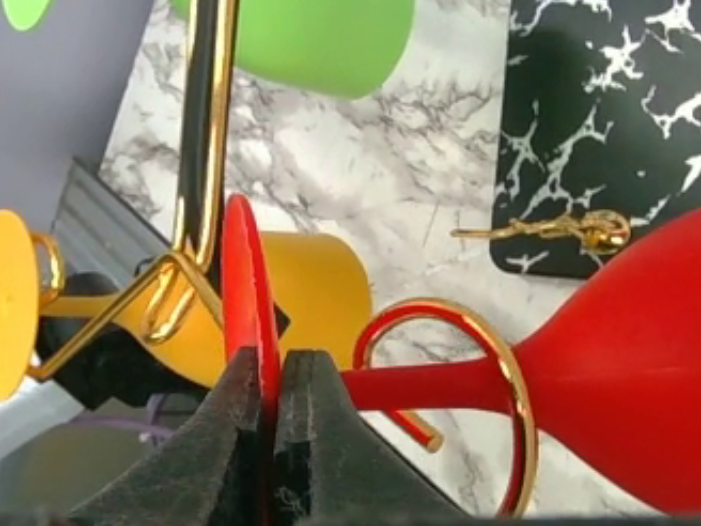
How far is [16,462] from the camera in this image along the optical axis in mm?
903

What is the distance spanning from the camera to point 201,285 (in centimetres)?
23.4

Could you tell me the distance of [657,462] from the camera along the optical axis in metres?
0.156

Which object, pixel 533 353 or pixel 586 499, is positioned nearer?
pixel 533 353

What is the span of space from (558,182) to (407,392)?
1.051ft

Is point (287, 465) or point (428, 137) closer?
point (287, 465)

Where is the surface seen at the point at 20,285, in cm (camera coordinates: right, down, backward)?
(-12.4, 0.8, -31.2)

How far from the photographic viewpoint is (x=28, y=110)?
78.6 cm

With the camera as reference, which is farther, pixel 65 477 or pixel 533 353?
pixel 65 477

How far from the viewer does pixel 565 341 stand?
161mm

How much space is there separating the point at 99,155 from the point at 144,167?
0.131 m

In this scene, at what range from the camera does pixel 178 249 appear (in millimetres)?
251

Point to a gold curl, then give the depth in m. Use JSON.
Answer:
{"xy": [526, 422], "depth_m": 0.159}

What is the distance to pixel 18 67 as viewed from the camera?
2.487 ft

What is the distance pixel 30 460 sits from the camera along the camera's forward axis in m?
0.881

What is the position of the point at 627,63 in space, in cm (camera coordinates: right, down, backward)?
(14.0, -10.1, -43.0)

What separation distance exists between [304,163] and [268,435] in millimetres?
516

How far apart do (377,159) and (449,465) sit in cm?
20.4
